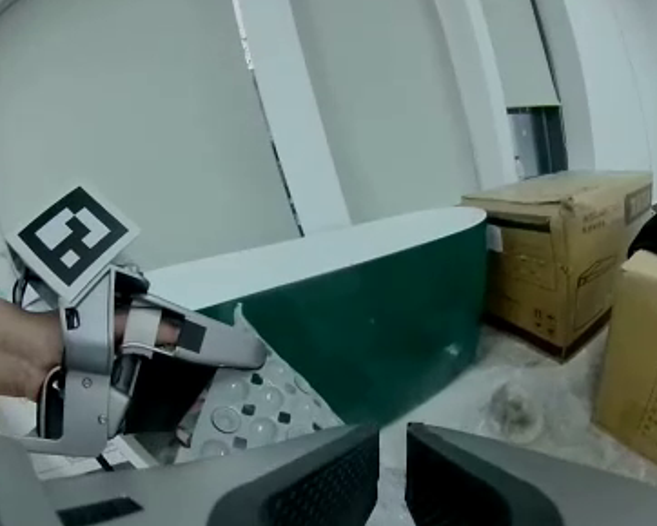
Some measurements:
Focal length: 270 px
I wonder if pixel (x=588, y=454) is further away from the camera than the mat seen at (x=247, y=409). Reply YES or NO.
Answer:
YES
At what distance from the camera does pixel (x=196, y=164) appear? Round it. Reply in plain English.
Answer:
Roughly 118 centimeters.
Need the farther of pixel (x=519, y=283) and pixel (x=264, y=144) from the camera. Reply in plain English.
Answer:
Probably pixel (x=264, y=144).
Does pixel (x=391, y=274) sit beyond the 80 centimeters mark from the camera? Reply YES or NO.
Answer:
NO
how far between the mat seen at (x=247, y=409) and pixel (x=262, y=321)
Round it. Reply in plain English.
Answer:
Around 32 centimeters.
Pixel (x=374, y=140) or pixel (x=262, y=321), which one's closer? Reply in plain English.
Answer:
Pixel (x=262, y=321) is nearer.
Taking depth into account, what's the distance between pixel (x=391, y=274) and pixel (x=374, y=140)? Round it. Reply in plain English.
Answer:
I'd say 89 centimeters.
